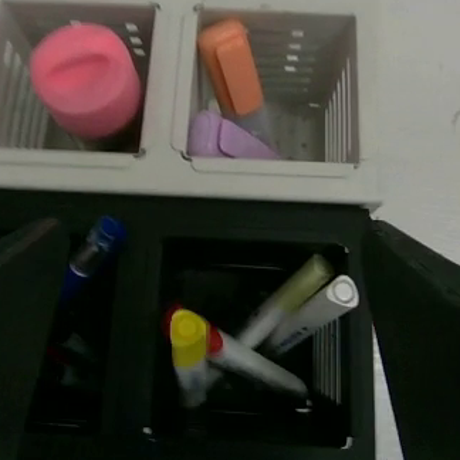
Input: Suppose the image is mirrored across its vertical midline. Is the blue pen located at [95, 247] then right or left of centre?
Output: right
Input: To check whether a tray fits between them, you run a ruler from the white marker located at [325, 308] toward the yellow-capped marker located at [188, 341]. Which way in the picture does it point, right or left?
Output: left
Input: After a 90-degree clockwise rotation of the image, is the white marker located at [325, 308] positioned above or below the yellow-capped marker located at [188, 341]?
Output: below
